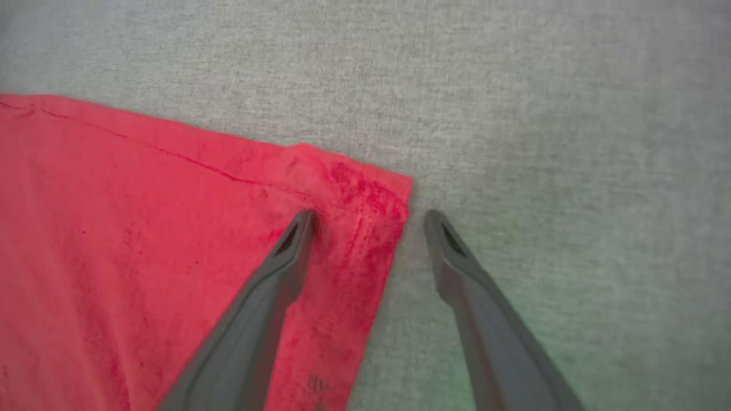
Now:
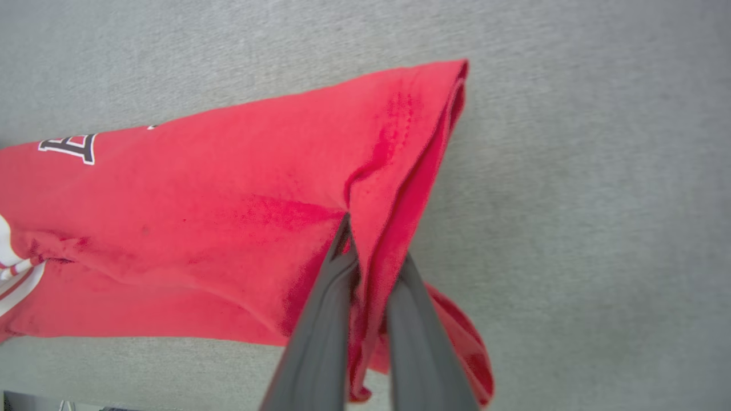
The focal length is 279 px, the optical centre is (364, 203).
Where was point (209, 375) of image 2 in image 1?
out of view
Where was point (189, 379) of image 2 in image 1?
out of view
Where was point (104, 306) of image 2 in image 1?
out of view
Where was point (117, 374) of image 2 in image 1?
out of view
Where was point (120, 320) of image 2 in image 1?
out of view
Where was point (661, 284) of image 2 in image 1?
out of view
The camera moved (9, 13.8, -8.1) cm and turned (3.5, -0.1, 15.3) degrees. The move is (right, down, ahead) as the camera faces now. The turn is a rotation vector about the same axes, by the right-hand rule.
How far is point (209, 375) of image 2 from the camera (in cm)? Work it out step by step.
Match in image 1: out of view, so can't triangulate
Estimated depth ≈ 17.8 cm
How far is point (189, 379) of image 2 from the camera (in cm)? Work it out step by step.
Match in image 1: out of view, so can't triangulate
Estimated depth ≈ 18.2 cm
